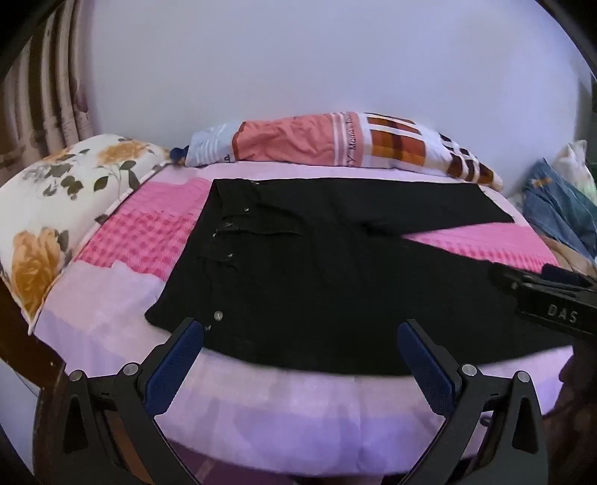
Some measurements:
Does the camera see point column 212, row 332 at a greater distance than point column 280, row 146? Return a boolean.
False

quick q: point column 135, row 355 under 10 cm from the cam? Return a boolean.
False

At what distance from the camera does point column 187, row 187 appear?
~46.6 cm.

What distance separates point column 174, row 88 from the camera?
~54.7 cm.

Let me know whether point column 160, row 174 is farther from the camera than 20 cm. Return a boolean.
True

